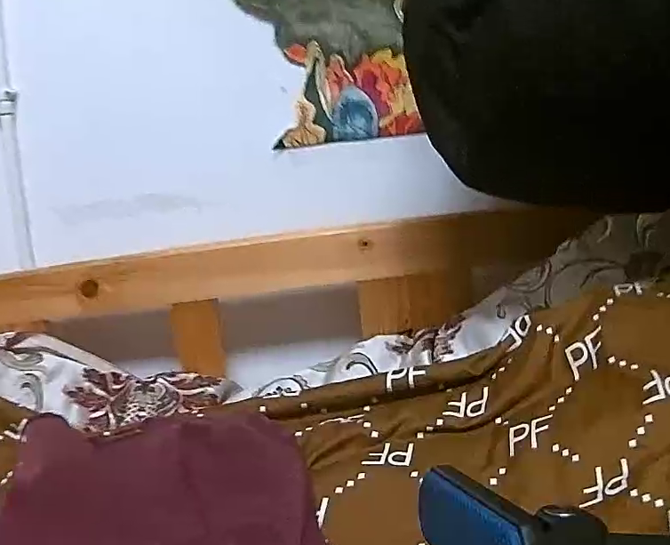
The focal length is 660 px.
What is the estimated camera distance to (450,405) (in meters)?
0.475

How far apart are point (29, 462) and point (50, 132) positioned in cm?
42.7

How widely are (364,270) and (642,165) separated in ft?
1.048

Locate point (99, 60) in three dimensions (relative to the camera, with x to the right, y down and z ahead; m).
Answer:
(-0.257, -0.244, 0.693)

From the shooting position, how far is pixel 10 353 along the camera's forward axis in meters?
0.626

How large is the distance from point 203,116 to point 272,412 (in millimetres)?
350

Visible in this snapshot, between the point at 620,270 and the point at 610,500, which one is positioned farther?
the point at 620,270

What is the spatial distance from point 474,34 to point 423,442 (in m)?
0.280

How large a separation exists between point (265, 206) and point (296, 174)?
4.9 centimetres

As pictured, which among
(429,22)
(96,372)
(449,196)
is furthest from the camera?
(449,196)

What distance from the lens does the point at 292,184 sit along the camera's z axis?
718 mm

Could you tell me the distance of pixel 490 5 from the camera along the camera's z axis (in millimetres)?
399

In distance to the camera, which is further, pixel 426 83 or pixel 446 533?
pixel 426 83

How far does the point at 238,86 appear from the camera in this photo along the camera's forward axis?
2.313 ft

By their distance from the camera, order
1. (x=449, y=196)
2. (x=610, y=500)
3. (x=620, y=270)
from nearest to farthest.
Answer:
(x=610, y=500) < (x=620, y=270) < (x=449, y=196)

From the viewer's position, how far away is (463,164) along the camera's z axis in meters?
0.466

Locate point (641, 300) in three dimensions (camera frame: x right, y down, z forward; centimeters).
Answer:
(22.2, 1.7, 44.4)

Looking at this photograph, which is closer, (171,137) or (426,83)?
(426,83)

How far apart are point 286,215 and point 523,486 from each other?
0.417m

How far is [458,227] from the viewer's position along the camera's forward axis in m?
0.664

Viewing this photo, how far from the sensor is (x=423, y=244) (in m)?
0.664

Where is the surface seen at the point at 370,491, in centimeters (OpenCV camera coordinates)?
(2.7, 14.3, 42.5)

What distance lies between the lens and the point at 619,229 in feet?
1.798
